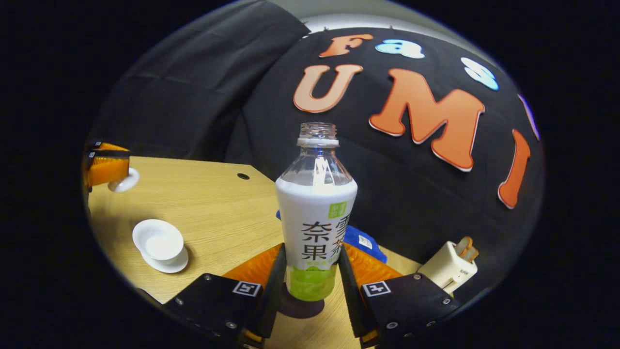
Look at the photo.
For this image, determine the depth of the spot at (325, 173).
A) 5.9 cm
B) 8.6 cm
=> B
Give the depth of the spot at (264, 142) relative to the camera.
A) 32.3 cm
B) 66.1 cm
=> B
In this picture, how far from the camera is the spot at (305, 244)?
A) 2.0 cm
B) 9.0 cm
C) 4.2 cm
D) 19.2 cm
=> B
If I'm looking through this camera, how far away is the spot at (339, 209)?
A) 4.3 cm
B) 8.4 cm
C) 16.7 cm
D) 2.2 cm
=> B
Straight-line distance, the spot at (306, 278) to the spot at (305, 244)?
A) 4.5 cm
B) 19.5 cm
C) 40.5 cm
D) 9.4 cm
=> A
